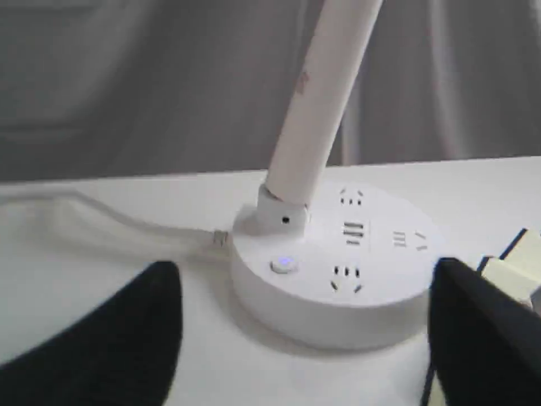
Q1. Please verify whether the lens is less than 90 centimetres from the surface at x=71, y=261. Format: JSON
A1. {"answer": true}

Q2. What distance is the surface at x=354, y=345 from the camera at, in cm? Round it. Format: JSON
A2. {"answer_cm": 30}

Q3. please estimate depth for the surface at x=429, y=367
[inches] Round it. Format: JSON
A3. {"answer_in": 11}

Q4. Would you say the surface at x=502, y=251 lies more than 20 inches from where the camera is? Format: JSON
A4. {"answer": false}

